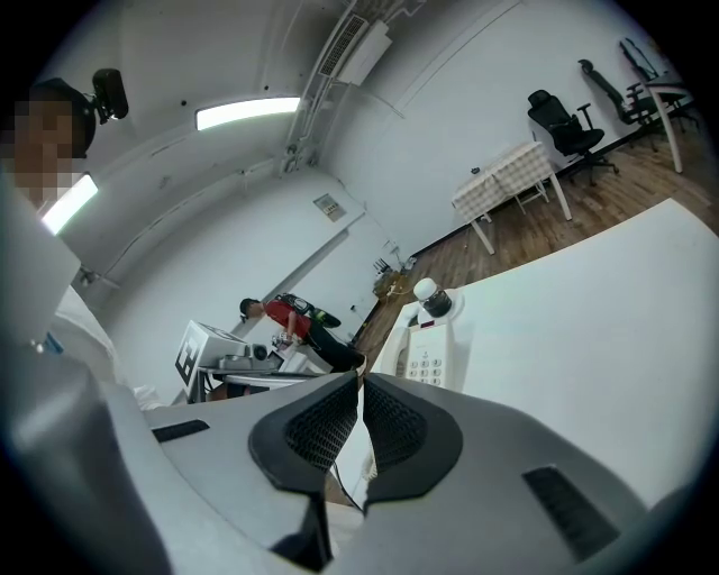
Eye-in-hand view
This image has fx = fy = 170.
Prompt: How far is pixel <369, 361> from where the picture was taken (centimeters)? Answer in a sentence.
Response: In camera coordinates, pixel <369, 361> has a depth of 200.6 centimeters.

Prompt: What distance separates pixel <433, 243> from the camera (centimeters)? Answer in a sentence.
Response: Seen from the camera, pixel <433, 243> lies at a depth of 311.6 centimeters.

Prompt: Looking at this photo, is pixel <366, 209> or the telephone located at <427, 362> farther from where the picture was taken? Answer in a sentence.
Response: Comparing the telephone located at <427, 362> and pixel <366, 209>, the more distant object is pixel <366, 209>.

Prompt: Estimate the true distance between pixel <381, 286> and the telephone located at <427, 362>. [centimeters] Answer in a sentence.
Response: Pixel <381, 286> and the telephone located at <427, 362> sit about 270.2 centimeters from each other.

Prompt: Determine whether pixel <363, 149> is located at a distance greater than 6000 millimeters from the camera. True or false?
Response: False

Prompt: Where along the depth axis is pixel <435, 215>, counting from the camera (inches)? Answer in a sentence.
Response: Seen from the camera, pixel <435, 215> lies at a depth of 107.2 inches.

